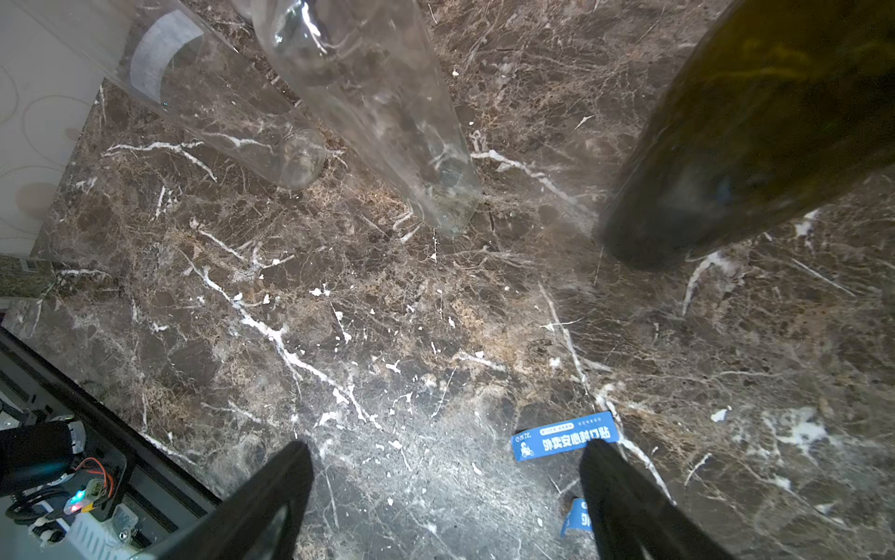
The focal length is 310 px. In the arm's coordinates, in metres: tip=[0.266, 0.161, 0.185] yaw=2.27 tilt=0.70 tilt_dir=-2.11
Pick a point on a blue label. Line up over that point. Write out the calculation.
Blue label: pixel (567, 436)
Going straight down, the gripper lands at: (504, 385)
Error right in the picture: about 0.048 m
Error up in the picture: about -0.034 m
Picture right, in the arm's axes = (cos(yaw), sin(yaw)) = (cos(2.27), sin(2.27)) = (-0.644, 0.765)
Picture up, in the arm's axes = (-sin(yaw), cos(yaw)) = (-0.765, -0.644)
Move = error right * picture right + error up * picture up = 0.048 * (-0.644, 0.765) + (-0.034) * (-0.765, -0.644) = (-0.005, 0.059) m
Target = tip + move = (0.266, 0.161) + (-0.005, 0.059) = (0.261, 0.220) m
Distance to move = sqrt((-0.005)^2 + 0.059^2) = 0.059 m
Lined up before moving (within 0.02 m)? 0.059 >= 0.02, so no
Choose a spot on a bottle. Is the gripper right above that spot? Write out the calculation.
Bottle: pixel (769, 129)
Going straight down, the gripper lands at: (504, 385)
Error right in the picture: about 0.101 m
Error up in the picture: about 0.093 m
Picture right, in the arm's axes = (cos(yaw), sin(yaw)) = (cos(2.27), sin(2.27)) = (-0.644, 0.765)
Picture up, in the arm's axes = (-sin(yaw), cos(yaw)) = (-0.765, -0.644)
Move = error right * picture right + error up * picture up = 0.101 * (-0.644, 0.765) + 0.093 * (-0.765, -0.644) = (-0.136, 0.017) m
Target = tip + move = (0.266, 0.161) + (-0.136, 0.017) = (0.130, 0.178) m
Distance to move = sqrt((-0.136)^2 + 0.017^2) = 0.137 m
Lined up (within 0.02 m)? 0.137 >= 0.02, so no
